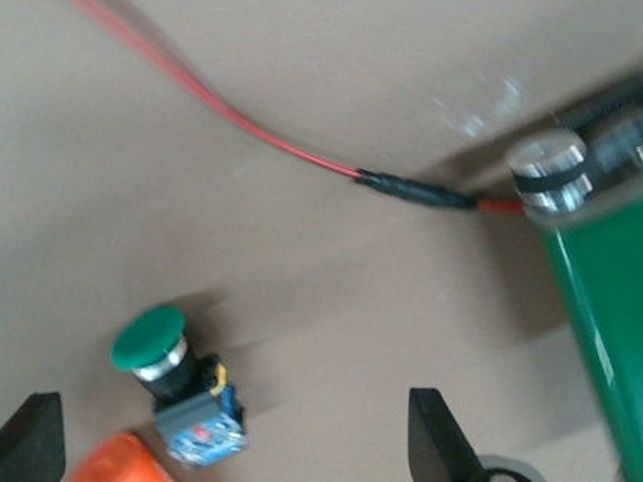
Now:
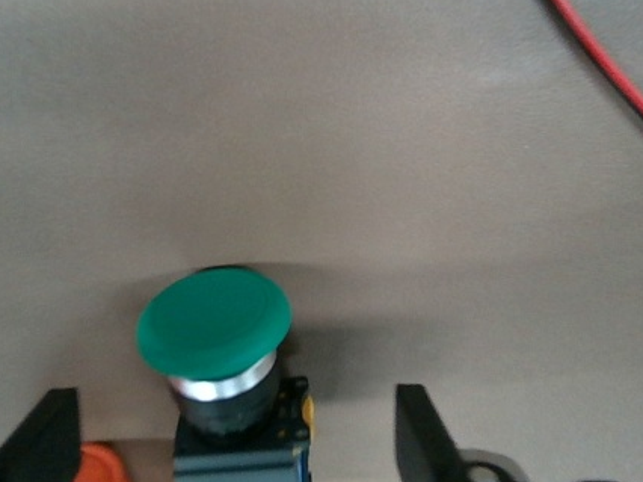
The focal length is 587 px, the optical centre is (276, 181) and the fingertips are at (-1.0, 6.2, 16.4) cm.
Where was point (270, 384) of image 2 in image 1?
[188, 361]
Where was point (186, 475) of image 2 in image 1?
[161, 422]
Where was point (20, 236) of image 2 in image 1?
[40, 328]
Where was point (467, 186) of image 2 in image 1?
[255, 225]
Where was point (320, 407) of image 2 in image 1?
[237, 368]
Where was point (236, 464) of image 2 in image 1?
[184, 408]
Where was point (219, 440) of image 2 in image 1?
[172, 398]
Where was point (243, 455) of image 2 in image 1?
[186, 402]
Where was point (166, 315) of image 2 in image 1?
[124, 342]
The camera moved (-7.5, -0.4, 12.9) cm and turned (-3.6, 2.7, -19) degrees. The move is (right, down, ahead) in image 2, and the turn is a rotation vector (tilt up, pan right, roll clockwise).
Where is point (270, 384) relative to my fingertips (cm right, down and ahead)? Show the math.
Match in image 1: (188, 361)
Lens distortion: small
With the camera's turn undone = (188, 361) rotated by (3.6, -2.7, 19) degrees = (114, 281)
Shift in x = 114 - 270 = -156 px
Pixels from centre = 114 - 276 = -162 px
Depth = (focal length * move right - pixels from centre * move ahead) / shift = (587 * (-7.5) - (-162) * 12.9) / (-156) = (-4402.5 - (-2089.8)) / (-156) = -2312.7 / (-156) = 14.8 cm
Right of the camera = (x - centre x) * depth / focal length = (270 - 276) * 14.8 / 587 = -0.2 cm
Down from the camera = (y - centre y) * depth / focal length = (384 - 181) * 14.8 / 587 = 5.1 cm
From the fingertips = (right, down, depth) - fingertips = (-0.2, 5.1, 14.8) - (-1.0, 6.2, 16.4) = (0.8, -1.1, -1.6) cm
Between the fingers? maybe
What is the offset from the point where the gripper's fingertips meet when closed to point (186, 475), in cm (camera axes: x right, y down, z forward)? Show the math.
Match in image 1: (161, 422)
Lens distortion: small
With the camera's turn undone = (161, 422) rotated by (3.6, -2.7, 19) degrees = (69, 329)
Shift in y = 329 - 475 = -146 px
Pixels from centre = 329 - 181 = 148 px
Depth = (focal length * move down - pixels from centre * move ahead) / shift = (587 * (-0.4) - 148 * 12.9) / (-146) = (-234.8 - 1909.2) / (-146) = -2144 / (-146) = 14.7 cm
Right of the camera = (x - centre x) * depth / focal length = (186 - 276) * 14.7 / 587 = -2.3 cm
Down from the camera = (y - centre y) * depth / focal length = (475 - 181) * 14.7 / 587 = 7.4 cm
From the fingertips = (right, down, depth) - fingertips = (-2.3, 7.4, 14.7) - (-1.0, 6.2, 16.4) = (-1.3, 1.2, -1.7) cm
Between the fingers? maybe
